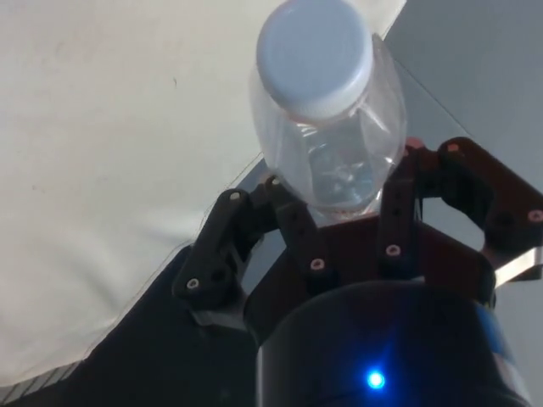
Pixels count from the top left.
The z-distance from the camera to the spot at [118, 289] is 81.3 cm.
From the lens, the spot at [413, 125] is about 125.7 cm away.
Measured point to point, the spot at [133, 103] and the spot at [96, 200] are 14.2 cm apart.
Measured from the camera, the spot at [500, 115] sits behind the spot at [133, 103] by 67.9 cm.
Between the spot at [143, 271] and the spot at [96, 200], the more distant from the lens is the spot at [143, 271].
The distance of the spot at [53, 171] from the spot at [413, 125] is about 96.9 cm.
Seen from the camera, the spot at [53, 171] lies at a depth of 47.3 cm.
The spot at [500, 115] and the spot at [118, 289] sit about 88.0 cm from each other.
